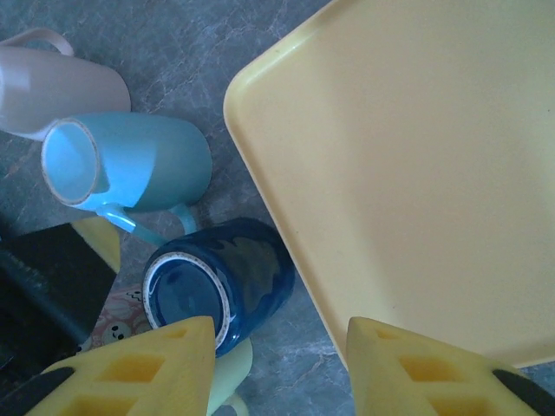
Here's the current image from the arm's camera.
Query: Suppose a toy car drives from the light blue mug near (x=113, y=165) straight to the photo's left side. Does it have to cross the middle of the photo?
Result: no
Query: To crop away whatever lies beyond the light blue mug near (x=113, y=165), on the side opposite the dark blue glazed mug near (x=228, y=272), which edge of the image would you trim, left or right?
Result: left
